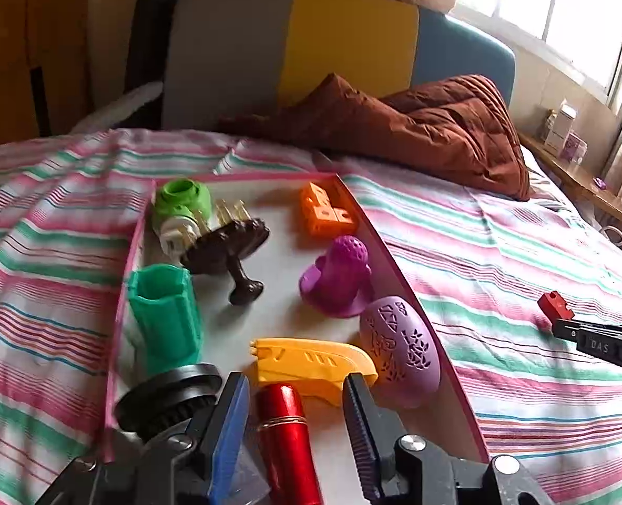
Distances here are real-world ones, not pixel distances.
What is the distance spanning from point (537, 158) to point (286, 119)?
1.01 m

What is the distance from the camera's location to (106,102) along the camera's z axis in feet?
3.66

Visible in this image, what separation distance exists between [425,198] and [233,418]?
38.2 cm

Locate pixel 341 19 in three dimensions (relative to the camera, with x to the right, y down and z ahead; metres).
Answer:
(0.097, -0.691, 0.769)

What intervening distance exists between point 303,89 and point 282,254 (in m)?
0.78

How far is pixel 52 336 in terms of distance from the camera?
173 millimetres

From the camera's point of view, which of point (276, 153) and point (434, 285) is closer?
point (434, 285)

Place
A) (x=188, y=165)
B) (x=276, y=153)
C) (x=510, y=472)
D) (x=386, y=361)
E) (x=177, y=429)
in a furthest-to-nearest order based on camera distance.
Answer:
(x=276, y=153), (x=188, y=165), (x=386, y=361), (x=177, y=429), (x=510, y=472)

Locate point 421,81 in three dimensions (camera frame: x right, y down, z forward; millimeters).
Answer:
(336, -530, 848)

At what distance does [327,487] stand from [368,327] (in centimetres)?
9.9

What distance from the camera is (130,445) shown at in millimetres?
124

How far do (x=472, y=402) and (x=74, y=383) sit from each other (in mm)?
262

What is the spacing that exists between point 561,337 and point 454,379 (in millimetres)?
173

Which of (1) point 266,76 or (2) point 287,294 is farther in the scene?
(1) point 266,76

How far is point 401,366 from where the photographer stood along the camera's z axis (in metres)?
0.17

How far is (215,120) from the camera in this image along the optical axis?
0.93 meters

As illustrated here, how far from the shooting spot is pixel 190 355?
175 mm

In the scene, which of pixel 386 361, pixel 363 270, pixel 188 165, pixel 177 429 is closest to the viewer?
pixel 177 429

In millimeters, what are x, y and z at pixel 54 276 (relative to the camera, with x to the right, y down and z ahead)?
(-221, 13, 215)

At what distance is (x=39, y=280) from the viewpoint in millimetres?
208

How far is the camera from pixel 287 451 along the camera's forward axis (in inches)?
4.95

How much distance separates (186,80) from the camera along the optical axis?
85.7 centimetres

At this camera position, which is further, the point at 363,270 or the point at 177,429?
the point at 363,270
